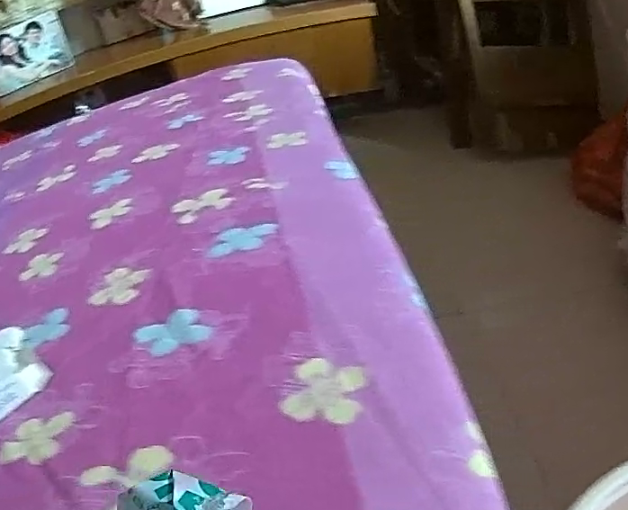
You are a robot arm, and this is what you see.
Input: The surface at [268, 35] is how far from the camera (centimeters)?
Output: 137.9
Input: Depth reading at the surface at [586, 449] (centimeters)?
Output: 68.6
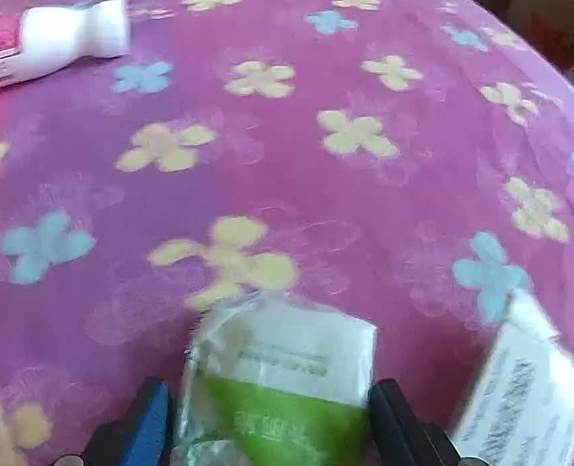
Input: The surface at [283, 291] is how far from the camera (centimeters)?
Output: 14.3
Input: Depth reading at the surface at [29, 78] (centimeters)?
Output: 21.5
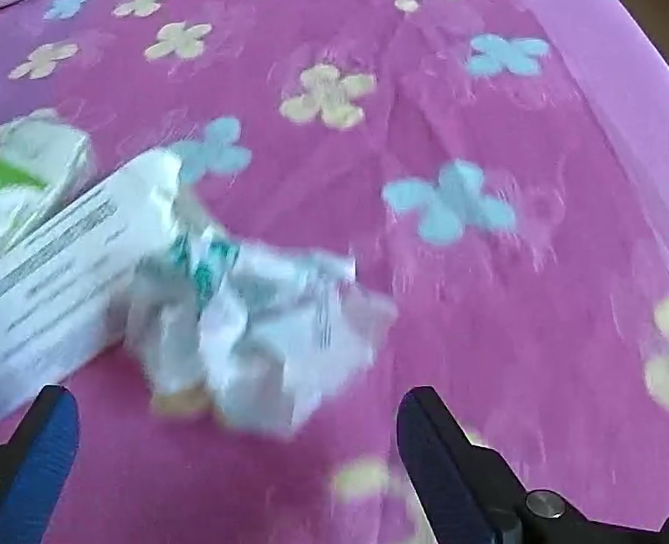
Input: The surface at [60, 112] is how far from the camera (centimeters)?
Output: 23.4
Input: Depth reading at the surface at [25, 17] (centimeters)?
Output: 30.7
